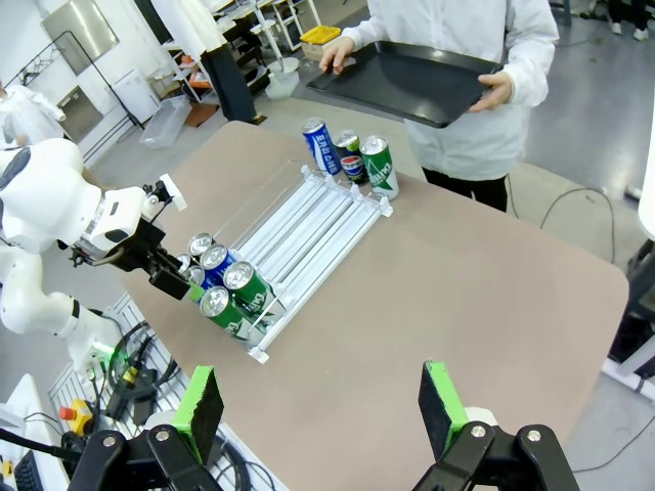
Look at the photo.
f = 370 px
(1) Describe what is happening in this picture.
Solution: Robot arms are around a brown table with drink cans on a sloped white rack, while a person in a white coat stands across from them.
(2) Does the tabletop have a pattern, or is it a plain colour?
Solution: Plain light brown
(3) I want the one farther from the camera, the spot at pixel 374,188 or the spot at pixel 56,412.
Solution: the spot at pixel 56,412
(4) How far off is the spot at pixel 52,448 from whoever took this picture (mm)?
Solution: 483 mm
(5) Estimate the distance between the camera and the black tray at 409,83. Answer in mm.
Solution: 629 mm
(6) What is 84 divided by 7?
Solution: It is 12
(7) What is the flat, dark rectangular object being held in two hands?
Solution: It is a black tray.
